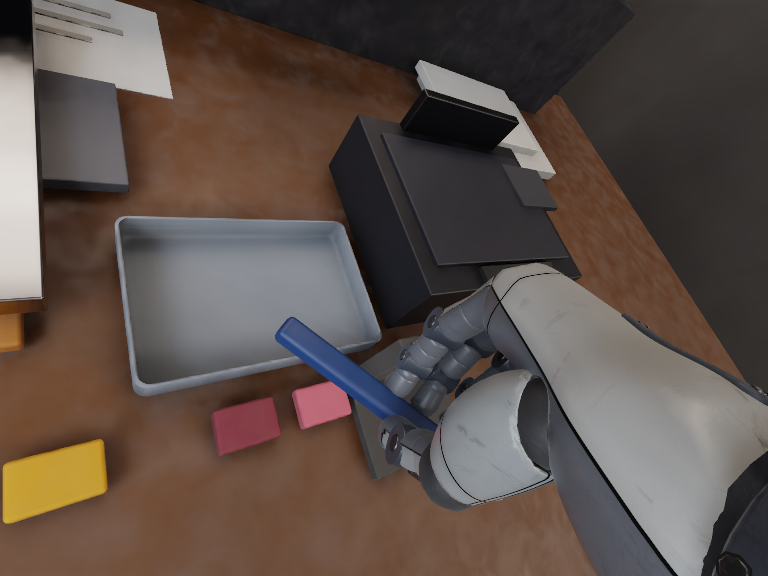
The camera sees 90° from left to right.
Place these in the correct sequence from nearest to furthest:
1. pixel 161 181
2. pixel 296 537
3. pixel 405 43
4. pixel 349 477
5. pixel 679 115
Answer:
pixel 296 537
pixel 349 477
pixel 161 181
pixel 405 43
pixel 679 115

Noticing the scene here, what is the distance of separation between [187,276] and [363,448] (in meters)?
0.230

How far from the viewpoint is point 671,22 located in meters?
1.908

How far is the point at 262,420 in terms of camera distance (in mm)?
319

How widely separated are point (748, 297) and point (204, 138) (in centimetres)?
231.5

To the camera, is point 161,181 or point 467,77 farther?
point 467,77

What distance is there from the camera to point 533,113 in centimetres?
102.7

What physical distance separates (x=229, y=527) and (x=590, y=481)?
30.2 cm

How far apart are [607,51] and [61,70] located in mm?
2621

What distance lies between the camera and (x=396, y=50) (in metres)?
0.714

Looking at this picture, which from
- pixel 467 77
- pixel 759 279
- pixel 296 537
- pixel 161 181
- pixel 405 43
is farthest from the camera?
pixel 759 279

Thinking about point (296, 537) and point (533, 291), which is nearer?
point (533, 291)

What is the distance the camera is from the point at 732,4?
1726 mm

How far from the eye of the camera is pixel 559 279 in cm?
11.9

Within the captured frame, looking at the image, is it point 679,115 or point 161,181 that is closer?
point 161,181

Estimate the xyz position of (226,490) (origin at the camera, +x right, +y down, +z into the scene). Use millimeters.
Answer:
(-122, 156, 295)

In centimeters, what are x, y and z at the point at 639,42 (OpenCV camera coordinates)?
(135.6, -130.3, 202.3)

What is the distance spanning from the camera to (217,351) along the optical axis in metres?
0.335

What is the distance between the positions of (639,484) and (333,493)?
0.320 m

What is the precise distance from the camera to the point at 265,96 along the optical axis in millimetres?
522

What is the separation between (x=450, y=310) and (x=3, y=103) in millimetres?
397

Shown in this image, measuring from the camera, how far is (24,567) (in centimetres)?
22.7

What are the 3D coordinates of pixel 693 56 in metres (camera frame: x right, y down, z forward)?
(1.501, -1.123, 1.850)
